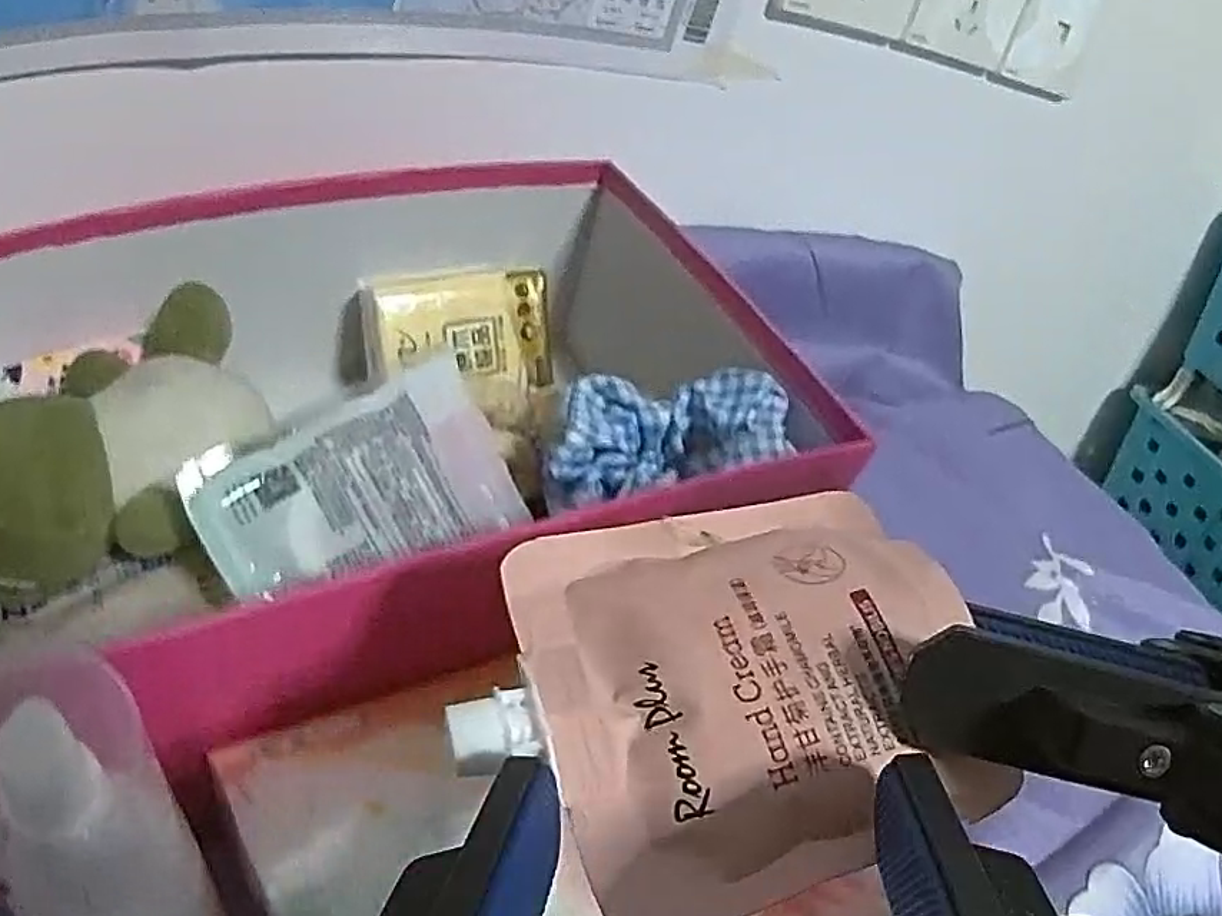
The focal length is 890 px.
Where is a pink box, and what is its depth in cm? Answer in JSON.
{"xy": [641, 304], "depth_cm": 33.6}
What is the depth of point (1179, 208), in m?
0.66
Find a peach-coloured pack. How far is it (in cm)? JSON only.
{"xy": [713, 666], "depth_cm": 13.8}
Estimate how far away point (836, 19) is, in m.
0.38
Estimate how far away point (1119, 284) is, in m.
0.70
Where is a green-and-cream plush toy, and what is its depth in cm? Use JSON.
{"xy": [37, 484], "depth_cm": 18.8}
